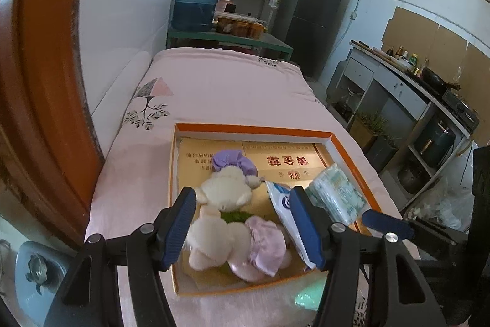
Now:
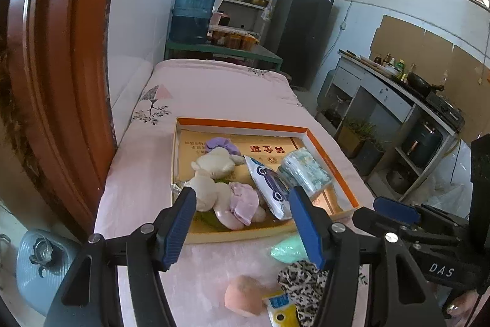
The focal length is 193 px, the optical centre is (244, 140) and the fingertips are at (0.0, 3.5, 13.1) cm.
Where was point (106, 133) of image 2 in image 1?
[85, 145]
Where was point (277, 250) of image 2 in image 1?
[303, 296]
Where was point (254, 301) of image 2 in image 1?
out of view
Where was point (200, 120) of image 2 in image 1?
[204, 125]
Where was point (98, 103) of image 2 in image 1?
[69, 110]
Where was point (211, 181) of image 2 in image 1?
[222, 223]
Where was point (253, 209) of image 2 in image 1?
[279, 260]
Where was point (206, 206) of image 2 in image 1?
[217, 262]
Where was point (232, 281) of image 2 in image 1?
out of view
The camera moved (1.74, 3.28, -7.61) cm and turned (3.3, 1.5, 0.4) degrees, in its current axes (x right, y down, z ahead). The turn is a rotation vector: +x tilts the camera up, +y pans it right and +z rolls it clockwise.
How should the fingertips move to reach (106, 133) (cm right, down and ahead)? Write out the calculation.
In image 1: (85, 145)
Lens distortion: too large to triangulate
Depth by eye ≈ 25.1 cm
Right of the camera ≈ -22.1 cm
Down from the camera ≈ -1.1 cm
Offset = (right, down, depth) − fingertips = (-22.1, -1.1, 25.1) − (0.0, 3.5, 13.1) = (-22.1, -4.6, 12.0) cm
Would the fingertips close on that exact spot? no
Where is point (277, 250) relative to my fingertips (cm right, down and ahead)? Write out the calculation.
In image 1: (303, 296)
Lens distortion: too large to triangulate
Depth by eye ≈ 20.8 cm
Right of the camera ≈ 4.1 cm
Down from the camera ≈ 13.7 cm
Offset = (right, down, depth) − fingertips = (4.1, 13.7, 20.8) − (0.0, 3.5, 13.1) = (4.1, 10.2, 7.7) cm
Would the fingertips close on that exact spot? no
